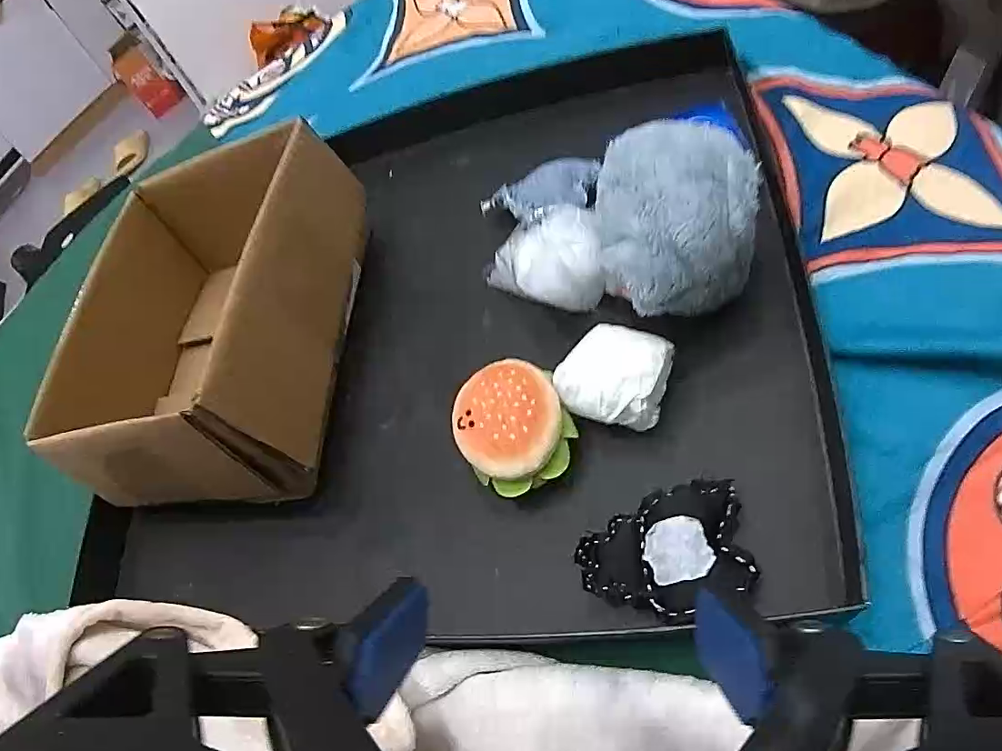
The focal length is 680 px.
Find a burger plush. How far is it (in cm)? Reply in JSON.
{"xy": [513, 426], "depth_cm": 27.7}
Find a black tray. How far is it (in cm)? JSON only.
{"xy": [826, 414], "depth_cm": 26.4}
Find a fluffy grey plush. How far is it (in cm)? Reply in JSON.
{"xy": [675, 213], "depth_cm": 25.5}
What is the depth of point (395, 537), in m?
0.304
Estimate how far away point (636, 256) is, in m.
0.266
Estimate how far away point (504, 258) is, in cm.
33.3
